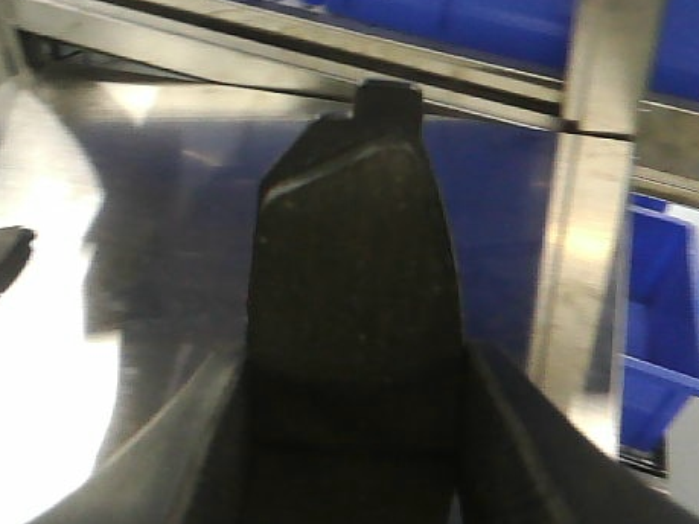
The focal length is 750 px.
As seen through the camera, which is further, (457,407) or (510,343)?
(510,343)

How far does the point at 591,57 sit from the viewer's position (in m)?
0.616

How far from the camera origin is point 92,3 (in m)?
0.763

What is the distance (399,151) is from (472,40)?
2.226 ft

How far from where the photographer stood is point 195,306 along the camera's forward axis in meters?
0.505

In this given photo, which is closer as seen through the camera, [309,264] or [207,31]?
[309,264]

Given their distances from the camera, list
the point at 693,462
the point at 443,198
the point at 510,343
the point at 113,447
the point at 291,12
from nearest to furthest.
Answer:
the point at 113,447, the point at 510,343, the point at 443,198, the point at 291,12, the point at 693,462

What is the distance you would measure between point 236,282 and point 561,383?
0.222 meters

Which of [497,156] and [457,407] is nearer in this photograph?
[457,407]

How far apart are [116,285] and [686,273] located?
0.874 meters

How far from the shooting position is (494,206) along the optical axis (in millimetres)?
580

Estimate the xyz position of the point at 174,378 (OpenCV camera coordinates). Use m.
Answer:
(-0.105, 0.070, 0.459)

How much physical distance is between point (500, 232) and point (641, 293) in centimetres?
78.9

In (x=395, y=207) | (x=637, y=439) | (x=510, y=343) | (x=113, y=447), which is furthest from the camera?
(x=637, y=439)

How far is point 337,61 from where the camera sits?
741mm

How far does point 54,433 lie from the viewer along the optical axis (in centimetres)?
43.2

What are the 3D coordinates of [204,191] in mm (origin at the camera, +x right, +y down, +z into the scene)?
(-117, -57, 605)

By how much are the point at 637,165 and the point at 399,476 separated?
685mm

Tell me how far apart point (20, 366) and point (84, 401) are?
55 mm

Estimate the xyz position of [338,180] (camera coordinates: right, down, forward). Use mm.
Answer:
(-1, -11, 100)

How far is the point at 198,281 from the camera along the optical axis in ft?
1.718

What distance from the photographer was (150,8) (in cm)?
77.2

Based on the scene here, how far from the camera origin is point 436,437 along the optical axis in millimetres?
112
